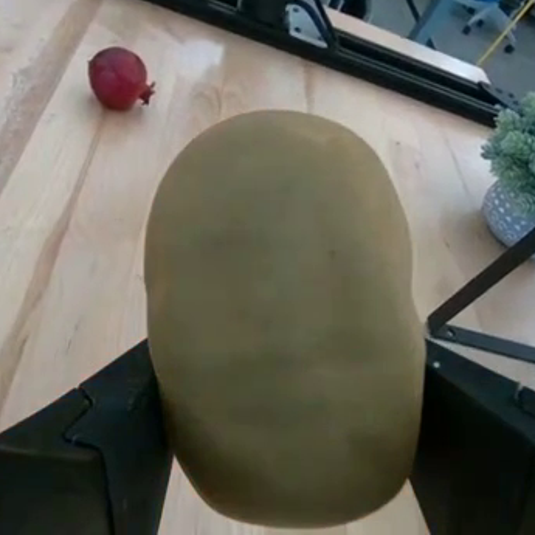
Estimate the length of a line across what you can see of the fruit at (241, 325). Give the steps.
Actual size ≈ 4.2 cm
Endpoints: (149, 337), (413, 303)
Size in pixels = sqrt((413 - 149)^2 + (337 - 303)^2) = 266 px
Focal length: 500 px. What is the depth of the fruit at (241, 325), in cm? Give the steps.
Distance from the camera = focal length * actual size / size in pixels = 500 * 4.2 / 266 = 7.9 cm
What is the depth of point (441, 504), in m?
0.08
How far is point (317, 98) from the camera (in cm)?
55.6
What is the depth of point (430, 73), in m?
0.67
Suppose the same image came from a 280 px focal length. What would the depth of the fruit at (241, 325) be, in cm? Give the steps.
Distance from the camera = focal length * actual size / size in pixels = 280 * 4.2 / 266 = 4.4 cm
